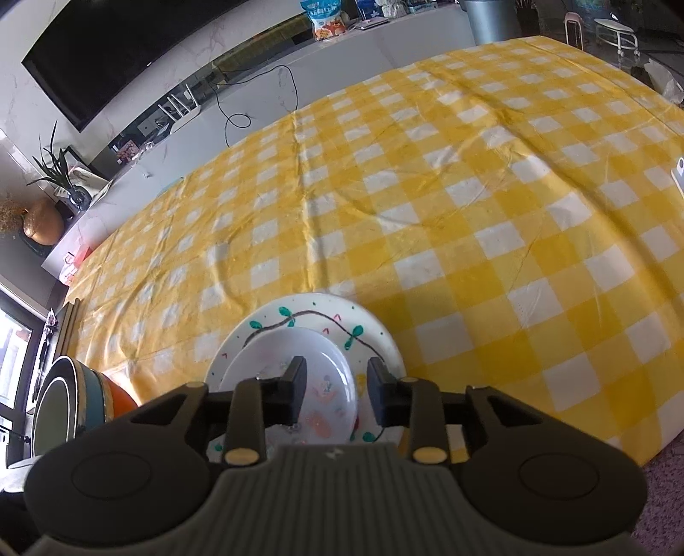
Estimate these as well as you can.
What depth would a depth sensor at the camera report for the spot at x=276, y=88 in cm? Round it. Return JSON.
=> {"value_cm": 125}
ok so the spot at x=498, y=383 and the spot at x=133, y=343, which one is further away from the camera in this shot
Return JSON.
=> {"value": "spot at x=133, y=343"}
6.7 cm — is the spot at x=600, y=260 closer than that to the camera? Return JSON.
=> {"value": false}
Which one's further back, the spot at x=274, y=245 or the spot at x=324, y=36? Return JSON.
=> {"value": "spot at x=324, y=36"}
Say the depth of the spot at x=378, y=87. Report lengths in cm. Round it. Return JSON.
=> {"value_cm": 42}
